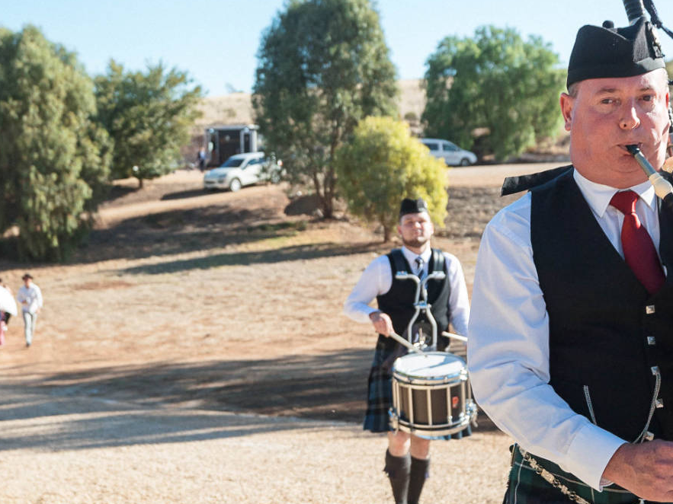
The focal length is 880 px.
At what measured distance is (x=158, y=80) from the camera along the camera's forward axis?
36717 millimetres

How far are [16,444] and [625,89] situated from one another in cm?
792

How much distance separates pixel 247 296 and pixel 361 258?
4928 mm

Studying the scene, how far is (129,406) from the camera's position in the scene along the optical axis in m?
11.3

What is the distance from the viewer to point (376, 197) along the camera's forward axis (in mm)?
24053

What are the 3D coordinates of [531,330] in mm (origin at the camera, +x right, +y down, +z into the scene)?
(456, 182, 2084)

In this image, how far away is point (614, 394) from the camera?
2.06m

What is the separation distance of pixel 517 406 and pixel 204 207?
31.6 m

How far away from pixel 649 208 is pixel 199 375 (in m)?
11.6

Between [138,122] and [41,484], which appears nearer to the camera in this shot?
[41,484]

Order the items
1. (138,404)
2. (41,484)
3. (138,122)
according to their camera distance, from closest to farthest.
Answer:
(41,484) → (138,404) → (138,122)

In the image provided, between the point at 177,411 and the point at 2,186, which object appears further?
the point at 2,186

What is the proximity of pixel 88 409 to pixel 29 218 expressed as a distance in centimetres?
1687

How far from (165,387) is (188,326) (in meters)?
4.92

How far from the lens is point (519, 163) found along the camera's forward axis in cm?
4080

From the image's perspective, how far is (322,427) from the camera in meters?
9.31

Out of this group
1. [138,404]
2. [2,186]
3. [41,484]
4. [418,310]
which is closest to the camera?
[418,310]

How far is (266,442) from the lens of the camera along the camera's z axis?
27.6 feet

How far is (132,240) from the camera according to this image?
29613mm

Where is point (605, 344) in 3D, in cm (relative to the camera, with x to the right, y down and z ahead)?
(62, 21, 207)

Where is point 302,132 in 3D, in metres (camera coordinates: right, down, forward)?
(-1.11, -3.95, 28.88)

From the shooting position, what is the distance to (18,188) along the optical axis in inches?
1052

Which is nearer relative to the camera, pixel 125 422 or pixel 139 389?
pixel 125 422
